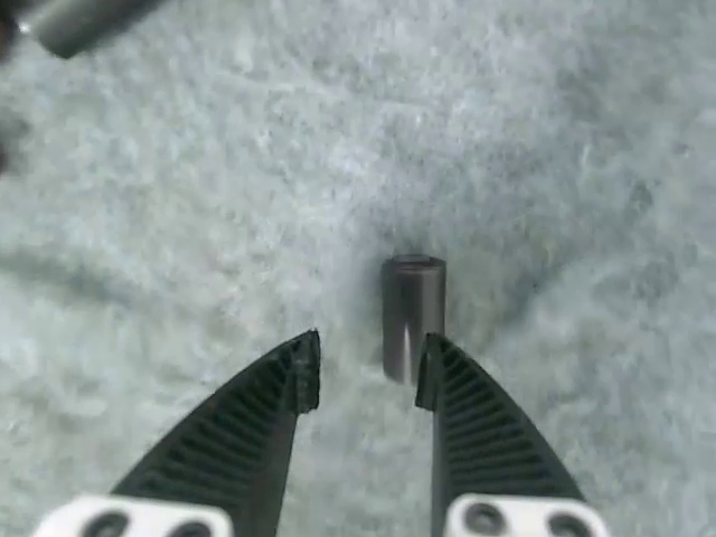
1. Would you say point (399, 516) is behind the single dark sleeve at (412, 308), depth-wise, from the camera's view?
yes
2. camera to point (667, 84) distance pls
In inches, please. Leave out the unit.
5.5
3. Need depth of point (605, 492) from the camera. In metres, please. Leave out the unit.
0.173
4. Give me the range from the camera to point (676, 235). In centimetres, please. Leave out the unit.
15.1
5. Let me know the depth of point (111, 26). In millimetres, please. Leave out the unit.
126
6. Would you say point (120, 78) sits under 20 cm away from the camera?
yes
